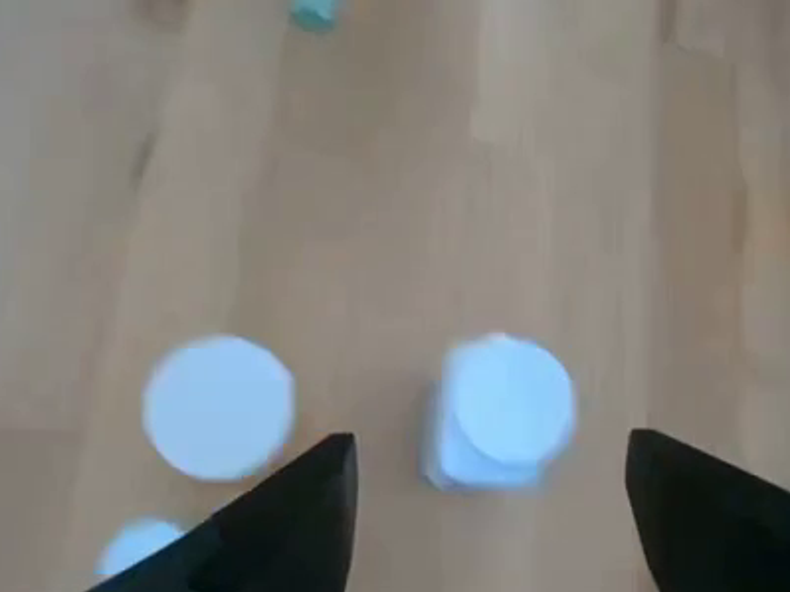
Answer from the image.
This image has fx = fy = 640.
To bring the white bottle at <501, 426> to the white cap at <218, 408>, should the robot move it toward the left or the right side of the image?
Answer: left
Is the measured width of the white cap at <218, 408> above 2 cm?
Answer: yep
